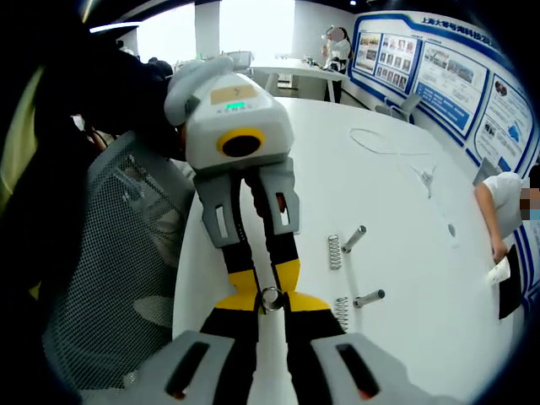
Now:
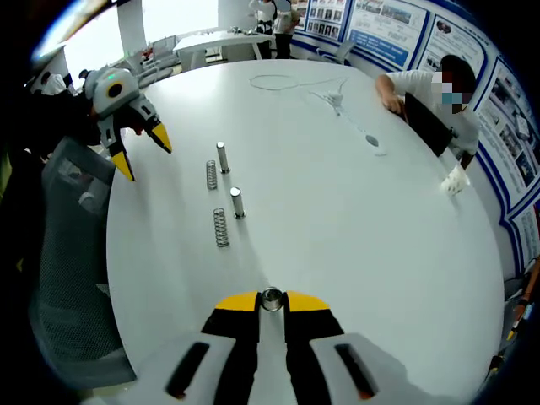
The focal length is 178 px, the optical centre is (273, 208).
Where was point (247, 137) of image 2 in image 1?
[363, 211]
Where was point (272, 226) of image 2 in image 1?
[381, 318]
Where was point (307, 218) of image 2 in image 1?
[406, 311]
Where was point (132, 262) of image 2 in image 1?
hidden
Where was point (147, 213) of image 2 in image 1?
hidden
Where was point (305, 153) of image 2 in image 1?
[410, 242]
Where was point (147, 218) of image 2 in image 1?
hidden
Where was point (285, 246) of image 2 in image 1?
[387, 337]
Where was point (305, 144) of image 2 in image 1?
[410, 232]
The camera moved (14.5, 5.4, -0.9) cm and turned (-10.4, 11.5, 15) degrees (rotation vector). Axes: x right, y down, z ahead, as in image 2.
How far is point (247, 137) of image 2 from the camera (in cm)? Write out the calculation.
In image 1: (363, 211)
Lens distortion: too large to triangulate
Depth ≈ 33.0 cm
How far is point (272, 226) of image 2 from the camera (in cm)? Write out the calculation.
In image 1: (381, 318)
Lens distortion: too large to triangulate
Depth ≈ 24.3 cm
